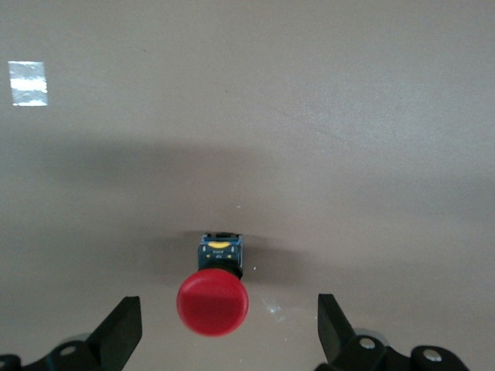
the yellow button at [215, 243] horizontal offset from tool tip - Left by 0.5 inches.
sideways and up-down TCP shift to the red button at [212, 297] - Left by 0.4 inches, up by 0.2 inches.
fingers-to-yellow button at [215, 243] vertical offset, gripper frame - Up by 0.9 inches.
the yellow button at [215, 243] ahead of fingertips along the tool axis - 1.4 inches.
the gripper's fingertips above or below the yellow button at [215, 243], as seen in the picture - Below.
